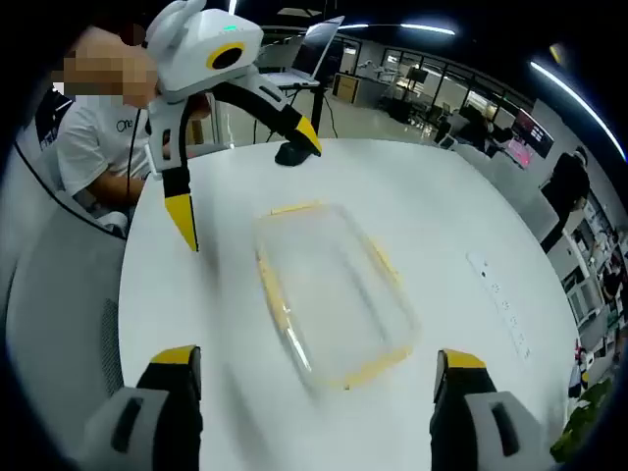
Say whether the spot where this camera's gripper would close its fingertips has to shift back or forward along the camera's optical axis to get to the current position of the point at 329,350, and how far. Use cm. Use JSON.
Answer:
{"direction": "forward", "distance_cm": 7.4}

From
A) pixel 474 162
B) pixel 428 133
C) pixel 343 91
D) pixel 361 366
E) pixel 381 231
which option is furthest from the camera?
pixel 343 91

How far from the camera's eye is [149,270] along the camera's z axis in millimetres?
221

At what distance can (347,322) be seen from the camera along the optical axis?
0.225m

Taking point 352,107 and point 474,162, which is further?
point 352,107

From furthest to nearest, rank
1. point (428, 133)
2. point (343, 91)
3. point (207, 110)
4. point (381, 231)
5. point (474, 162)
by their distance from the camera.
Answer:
point (343, 91) > point (428, 133) > point (474, 162) > point (381, 231) > point (207, 110)

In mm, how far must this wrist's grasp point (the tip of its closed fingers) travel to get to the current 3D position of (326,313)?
102

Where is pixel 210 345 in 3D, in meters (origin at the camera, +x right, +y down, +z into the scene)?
(-0.113, 0.105, 0.185)

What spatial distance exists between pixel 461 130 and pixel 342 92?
3004 mm

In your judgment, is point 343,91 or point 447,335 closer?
point 447,335

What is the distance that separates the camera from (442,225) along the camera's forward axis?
0.361 m

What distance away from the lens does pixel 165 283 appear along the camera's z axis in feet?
0.708

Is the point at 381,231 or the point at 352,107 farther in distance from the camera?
the point at 352,107

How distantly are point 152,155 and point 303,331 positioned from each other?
0.730ft

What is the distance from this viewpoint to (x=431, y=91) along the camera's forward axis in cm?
302.2

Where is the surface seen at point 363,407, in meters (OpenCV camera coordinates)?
(0.050, 0.166, 0.165)

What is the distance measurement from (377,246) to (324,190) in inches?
5.62

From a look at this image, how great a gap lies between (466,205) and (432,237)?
24.0cm

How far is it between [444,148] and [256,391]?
2.452 metres

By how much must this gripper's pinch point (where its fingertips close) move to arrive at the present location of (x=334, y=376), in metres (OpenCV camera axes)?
(0.008, 0.078, 0.058)

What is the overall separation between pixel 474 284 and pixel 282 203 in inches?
14.32

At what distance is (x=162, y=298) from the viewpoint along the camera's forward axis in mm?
203

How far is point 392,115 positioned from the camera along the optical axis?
11.342ft

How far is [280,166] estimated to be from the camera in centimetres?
39.8

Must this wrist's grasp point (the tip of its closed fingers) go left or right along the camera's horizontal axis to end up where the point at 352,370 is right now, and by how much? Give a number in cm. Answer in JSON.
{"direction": "right", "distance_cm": 2.9}

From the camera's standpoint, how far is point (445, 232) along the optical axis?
13.78 inches

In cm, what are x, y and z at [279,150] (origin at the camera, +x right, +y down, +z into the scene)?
(-7.7, -20.8, 40.1)
